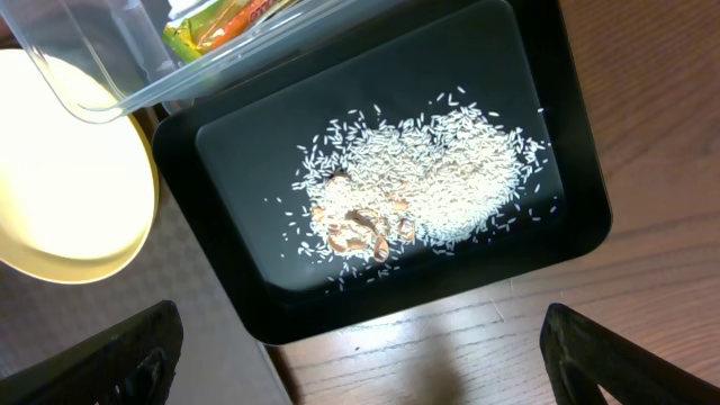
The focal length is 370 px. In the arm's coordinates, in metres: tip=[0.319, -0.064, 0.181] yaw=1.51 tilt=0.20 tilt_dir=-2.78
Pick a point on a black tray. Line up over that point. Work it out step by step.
Black tray: at (486, 45)
Spot straight below the gripper: (379, 186)
Error right in the picture ≈ 0.071 m
Error up in the picture ≈ 0.100 m
Picture right, in the arm's axes = (cos(yaw), sin(yaw)) = (cos(1.51), sin(1.51)) = (0.061, 0.998)
Picture up, in the arm's axes = (-sin(yaw), cos(yaw)) = (-0.998, 0.061)
Move = error right · picture right + error up · picture up = 0.071 · (0.061, 0.998) + 0.100 · (-0.998, 0.061) = (-0.095, 0.077) m
Target = tip + move = (0.319, -0.064) + (-0.095, 0.077) = (0.224, 0.013) m
Length of the move = √((-0.095)² + 0.077²) = 0.122 m
Lined up to begin with (within 0.02 m)? 0.122 ≥ 0.02, so no
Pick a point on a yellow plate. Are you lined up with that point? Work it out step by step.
Yellow plate: at (79, 173)
Spot straight below the gripper: (379, 186)
Error right in the picture ≈ -0.248 m
Error up in the picture ≈ 0.005 m
Picture right, in the arm's axes = (cos(yaw), sin(yaw)) = (cos(1.51), sin(1.51)) = (0.061, 0.998)
Picture up, in the arm's axes = (-sin(yaw), cos(yaw)) = (-0.998, 0.061)
Move = error right · picture right + error up · picture up = -0.248 · (0.061, 0.998) + 0.005 · (-0.998, 0.061) = (-0.020, -0.247) m
Target = tip + move = (0.319, -0.064) + (-0.020, -0.247) = (0.299, -0.311) m
Length of the move = √((-0.020)² + (-0.247)²) = 0.248 m
Lined up (within 0.02 m)? 0.248 ≥ 0.02, so no
